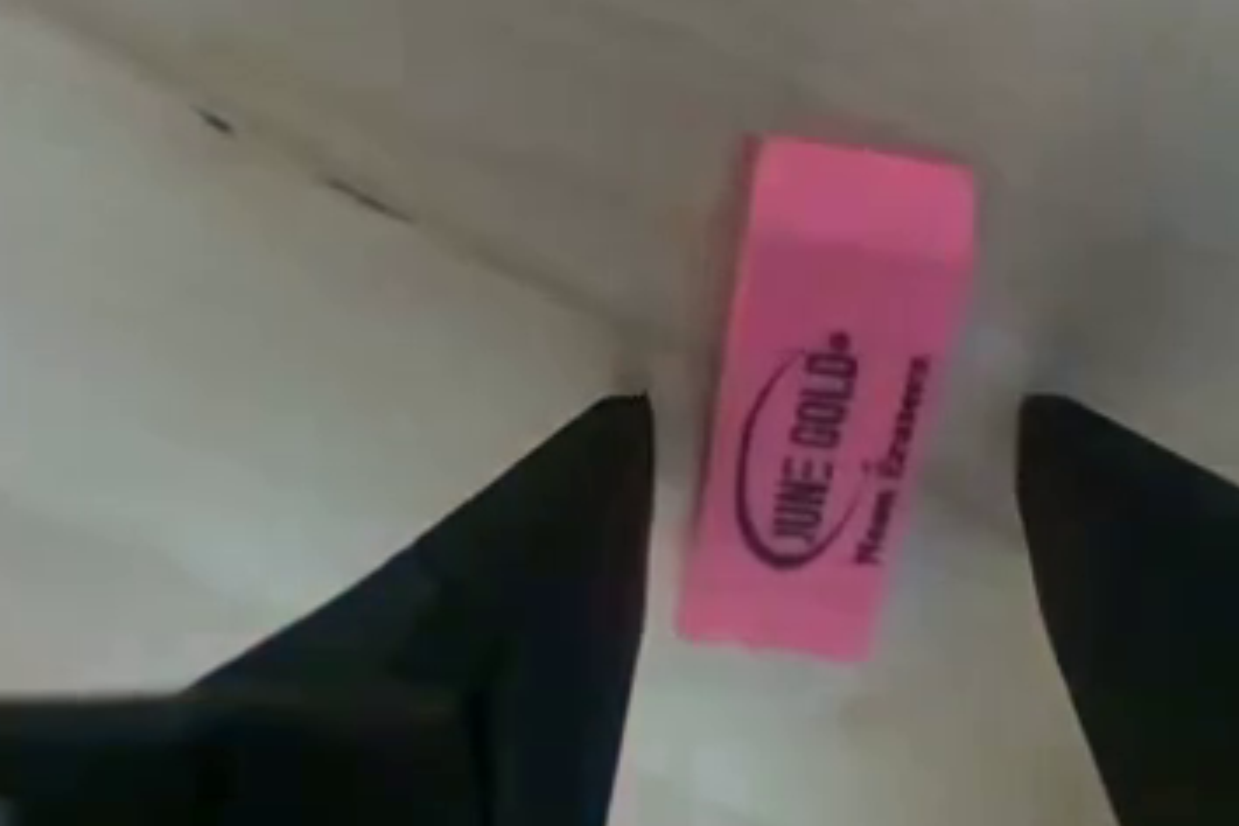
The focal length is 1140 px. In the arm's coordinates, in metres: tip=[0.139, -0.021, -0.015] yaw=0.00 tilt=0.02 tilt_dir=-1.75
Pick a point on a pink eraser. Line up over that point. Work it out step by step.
Pink eraser: pixel (831, 404)
Spot straight below the gripper: (855, 444)
Error right in the image: about -0.002 m
Error up in the image: about 0.008 m
Image right, in the arm's axes = (cos(yaw), sin(yaw)) = (cos(0.00), sin(0.00)) = (1.000, 0.000)
Image up, in the arm's axes = (-sin(yaw), cos(yaw)) = (0.000, 1.000)
Move = error right * image right + error up * image up = -0.002 * (1.000, 0.000) + 0.008 * (0.000, 1.000) = (-0.002, 0.008) m
New position = tip + move = (0.139, -0.021) + (-0.002, 0.008) = (0.137, -0.013) m
Distance to move = sqrt((-0.002)^2 + 0.008^2) = 0.008 m
Already lined up (within 0.02 m)? 0.008 < 0.02, so yes
